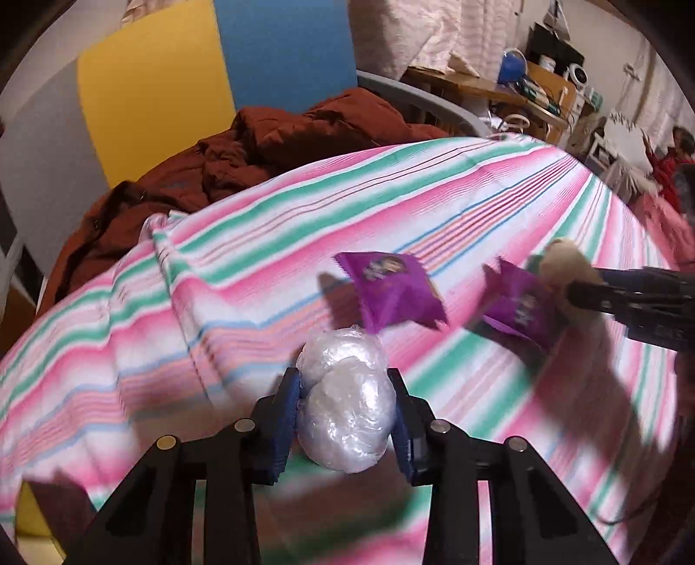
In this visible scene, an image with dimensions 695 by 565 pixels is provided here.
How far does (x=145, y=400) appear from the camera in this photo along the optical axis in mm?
120

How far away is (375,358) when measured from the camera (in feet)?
0.328

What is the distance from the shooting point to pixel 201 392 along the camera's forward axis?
0.127 m

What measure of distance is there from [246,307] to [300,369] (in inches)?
2.77

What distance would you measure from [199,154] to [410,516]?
67.8cm

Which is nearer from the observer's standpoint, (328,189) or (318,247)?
(318,247)

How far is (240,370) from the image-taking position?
0.397ft

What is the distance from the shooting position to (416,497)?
98 millimetres

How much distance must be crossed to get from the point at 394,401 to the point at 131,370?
159 mm

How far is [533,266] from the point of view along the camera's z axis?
19.0cm

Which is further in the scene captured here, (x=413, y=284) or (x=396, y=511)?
(x=413, y=284)

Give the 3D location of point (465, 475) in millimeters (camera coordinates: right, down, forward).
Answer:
(31, 42, 51)

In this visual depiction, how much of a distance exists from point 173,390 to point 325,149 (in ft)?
1.004

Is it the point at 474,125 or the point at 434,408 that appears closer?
the point at 434,408

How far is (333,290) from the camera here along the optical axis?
0.168m

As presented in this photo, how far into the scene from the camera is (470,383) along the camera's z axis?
0.456ft

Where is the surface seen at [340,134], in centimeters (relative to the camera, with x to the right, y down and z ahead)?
(-0.2, -19.9, 27.2)

